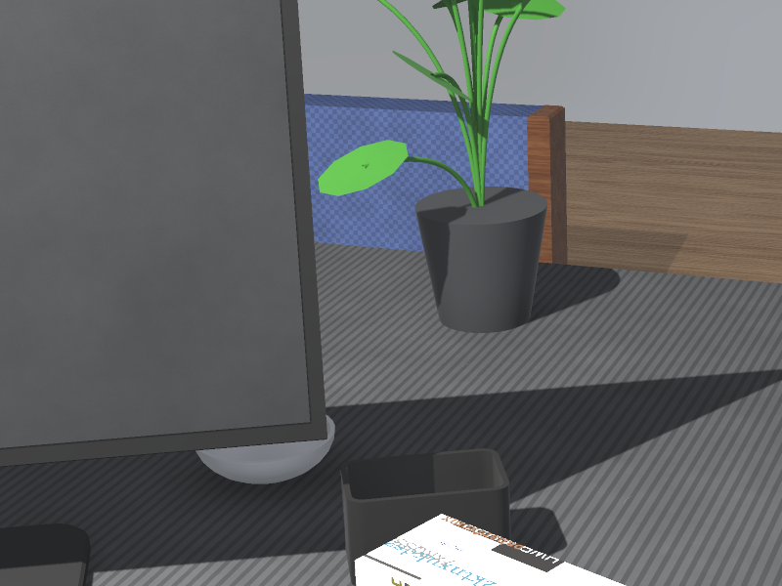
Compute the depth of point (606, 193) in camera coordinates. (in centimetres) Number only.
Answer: 494.7
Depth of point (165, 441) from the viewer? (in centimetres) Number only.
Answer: 92.3
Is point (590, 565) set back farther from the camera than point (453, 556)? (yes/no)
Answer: Yes.
